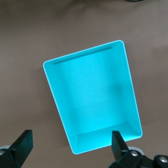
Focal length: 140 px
Prompt: Along the line the hand is pointing, how far ahead of the fingertips does the bin at <92, 98> lie? Tell me briefly.
Response: 34.8 cm.

Prompt: Is the target, the bin at <92, 98>, left or right of where the fingers are? Tell me briefly.
Response: From what I can see, right.

